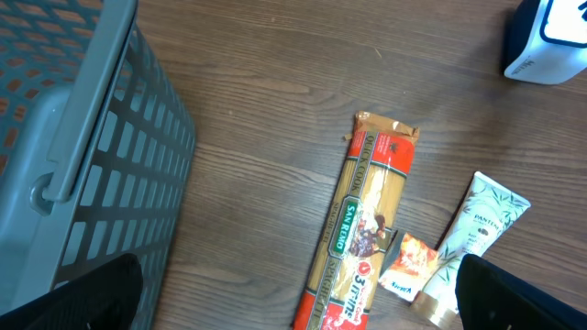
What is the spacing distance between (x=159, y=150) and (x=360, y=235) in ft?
0.825

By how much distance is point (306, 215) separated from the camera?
1.350 ft

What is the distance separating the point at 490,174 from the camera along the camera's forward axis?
423 millimetres

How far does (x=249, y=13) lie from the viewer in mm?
464

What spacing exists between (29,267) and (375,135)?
1.180 feet

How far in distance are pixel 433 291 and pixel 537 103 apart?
0.328m

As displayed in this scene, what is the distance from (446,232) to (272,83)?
324mm

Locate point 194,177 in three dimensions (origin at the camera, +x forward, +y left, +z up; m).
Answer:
(0.419, 0.141, -0.016)

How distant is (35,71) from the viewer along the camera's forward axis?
0.366 meters

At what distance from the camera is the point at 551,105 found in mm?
442

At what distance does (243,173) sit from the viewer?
0.420 meters

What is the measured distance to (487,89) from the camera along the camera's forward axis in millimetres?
445

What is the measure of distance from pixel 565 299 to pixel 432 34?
0.416 metres

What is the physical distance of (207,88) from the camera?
44.1 centimetres

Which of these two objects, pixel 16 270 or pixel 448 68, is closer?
pixel 16 270

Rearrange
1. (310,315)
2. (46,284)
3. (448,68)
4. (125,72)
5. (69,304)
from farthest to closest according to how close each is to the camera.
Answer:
(448,68), (310,315), (125,72), (46,284), (69,304)

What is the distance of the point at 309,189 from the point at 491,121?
0.288m

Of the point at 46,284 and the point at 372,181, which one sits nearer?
the point at 46,284

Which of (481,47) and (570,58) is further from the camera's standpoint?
(481,47)

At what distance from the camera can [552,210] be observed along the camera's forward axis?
41.5 centimetres

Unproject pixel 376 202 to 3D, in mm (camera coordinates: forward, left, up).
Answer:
(380, -104, -46)

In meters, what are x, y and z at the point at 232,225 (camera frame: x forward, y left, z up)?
(0.409, 0.086, -0.081)

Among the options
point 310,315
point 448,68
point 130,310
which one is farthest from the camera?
point 448,68
